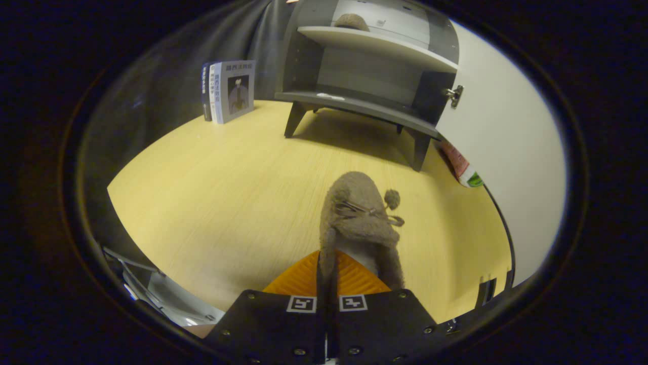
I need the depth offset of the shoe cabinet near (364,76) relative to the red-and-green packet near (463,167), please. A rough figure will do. 6 centimeters
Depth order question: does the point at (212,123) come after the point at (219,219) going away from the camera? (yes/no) yes
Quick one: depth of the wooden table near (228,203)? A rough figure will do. 23 centimeters
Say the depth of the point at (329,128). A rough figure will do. 44 centimeters
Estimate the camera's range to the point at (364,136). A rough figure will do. 44 centimeters
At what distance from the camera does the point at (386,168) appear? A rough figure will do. 35 centimeters
